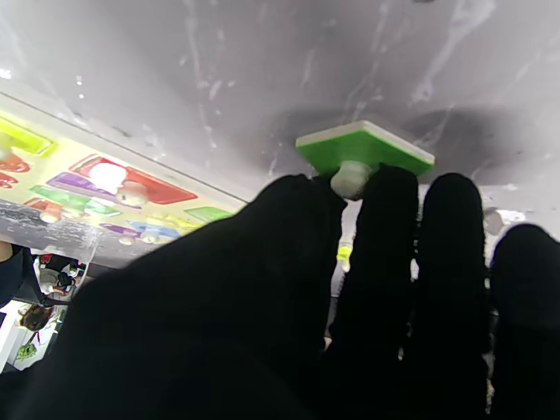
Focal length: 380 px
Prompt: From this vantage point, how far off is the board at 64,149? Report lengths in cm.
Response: Approx. 16.8 cm.

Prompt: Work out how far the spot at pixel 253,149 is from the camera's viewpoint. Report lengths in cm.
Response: Approx. 13.4 cm.

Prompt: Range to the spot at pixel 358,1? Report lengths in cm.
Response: Approx. 6.7 cm.

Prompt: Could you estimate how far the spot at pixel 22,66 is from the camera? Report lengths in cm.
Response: Approx. 11.9 cm.

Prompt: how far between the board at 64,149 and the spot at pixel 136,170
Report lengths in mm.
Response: Approx. 28 mm.

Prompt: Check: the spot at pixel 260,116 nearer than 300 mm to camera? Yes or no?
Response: Yes.

